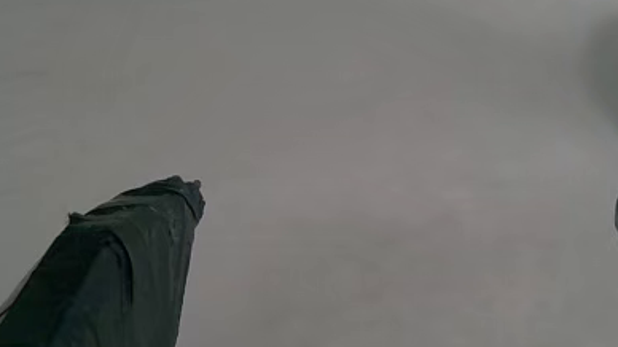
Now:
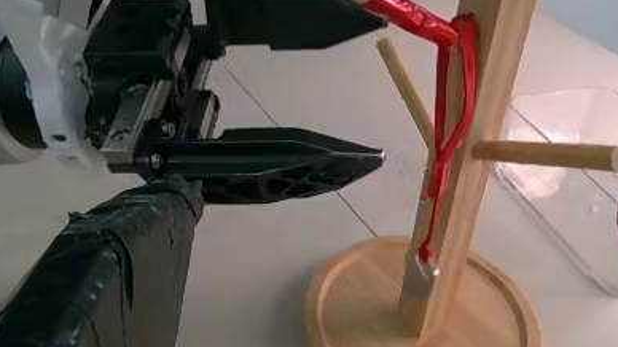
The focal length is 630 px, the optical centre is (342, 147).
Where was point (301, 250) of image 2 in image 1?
out of view
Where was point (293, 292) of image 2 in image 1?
[614, 33]
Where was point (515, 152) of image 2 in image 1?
out of view
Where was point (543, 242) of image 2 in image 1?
out of view
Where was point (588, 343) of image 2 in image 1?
out of view
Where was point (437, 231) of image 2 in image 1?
out of view
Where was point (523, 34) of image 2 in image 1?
out of view
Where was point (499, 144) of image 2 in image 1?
out of view
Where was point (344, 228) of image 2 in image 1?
out of view
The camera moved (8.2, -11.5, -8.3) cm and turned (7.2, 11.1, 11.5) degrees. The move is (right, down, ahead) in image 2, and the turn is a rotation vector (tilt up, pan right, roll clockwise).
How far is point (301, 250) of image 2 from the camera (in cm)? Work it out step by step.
Match in image 1: out of view, so can't triangulate
Estimated depth ≈ 39.5 cm
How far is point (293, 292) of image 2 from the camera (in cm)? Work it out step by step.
Match in image 1: (614, 33)
Lens distortion: small
Without the rotation = (614, 33) rotated by (-7.2, -11.1, -11.5) degrees = (458, 81)
Parallax in y = 81 - 292 = -211 px
Pixels from centre = 81 - 147 = -66 px
Depth = (focal length · move down - pixels from centre · move ahead) / parallax = (630 · (-11.5) - (-66) · (-8.3)) / (-211) = (-7245 - 547.8) / (-211) = -7792.8 / (-211) = 36.9 cm
